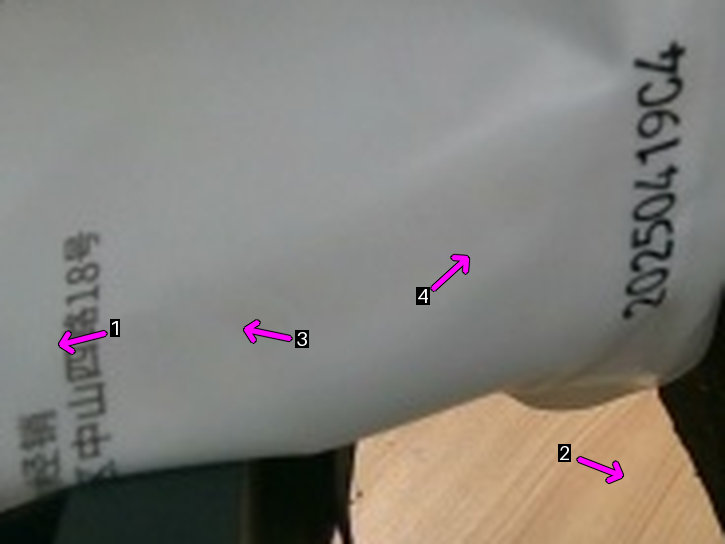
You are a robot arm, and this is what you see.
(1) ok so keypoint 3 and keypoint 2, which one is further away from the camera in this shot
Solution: keypoint 2
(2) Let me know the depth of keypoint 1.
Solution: roughly 64mm
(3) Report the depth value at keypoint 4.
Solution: roughly 61mm
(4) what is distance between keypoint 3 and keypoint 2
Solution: roughly 207mm
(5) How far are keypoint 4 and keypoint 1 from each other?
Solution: roughly 30mm
